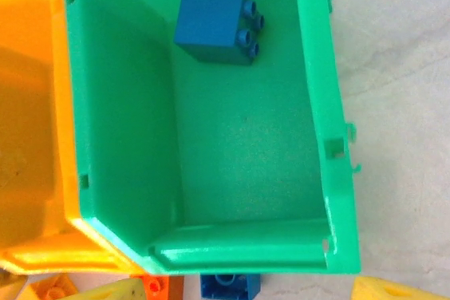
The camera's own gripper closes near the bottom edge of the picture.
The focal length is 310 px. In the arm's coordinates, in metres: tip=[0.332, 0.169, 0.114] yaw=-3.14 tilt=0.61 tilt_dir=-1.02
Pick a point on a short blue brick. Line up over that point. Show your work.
Short blue brick: pixel (219, 23)
Where the gripper would land: (290, 254)
Offset right in the picture ≈ -0.036 m
Offset up in the picture ≈ 0.122 m
Picture right, in the arm's axes = (cos(yaw), sin(yaw)) = (cos(-3.14), sin(-3.14)) = (-1.000, -0.002)
Picture up, in the arm's axes = (-sin(yaw), cos(yaw)) = (0.002, -1.000)
Move = offset right × picture right + offset up × picture up = -0.036 × (-1.000, -0.002) + 0.122 × (0.002, -1.000) = (0.036, -0.122) m
Goal = tip + move = (0.332, 0.169) + (0.036, -0.122) = (0.368, 0.047) m
Distance to move = √(0.036² + (-0.122)²) = 0.127 m
Lined up before moving (within 0.02 m)? 0.127 ≥ 0.02, so no
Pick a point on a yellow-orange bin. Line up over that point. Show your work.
Yellow-orange bin: pixel (37, 224)
Where the gripper would land: (290, 254)
Offset right in the picture ≈ -0.195 m
Offset up in the picture ≈ 0.007 m
Picture right, in the arm's axes = (cos(yaw), sin(yaw)) = (cos(-3.14), sin(-3.14)) = (-1.000, -0.002)
Picture up, in the arm's axes = (-sin(yaw), cos(yaw)) = (0.002, -1.000)
Move = offset right × picture right + offset up × picture up = -0.195 × (-1.000, -0.002) + 0.007 × (0.002, -1.000) = (0.195, -0.007) m
Goal = tip + move = (0.332, 0.169) + (0.195, -0.007) = (0.527, 0.162) m
Distance to move = √(0.195² + (-0.007)²) = 0.195 m
Lined up before moving (within 0.02 m)? 0.195 ≥ 0.02, so no
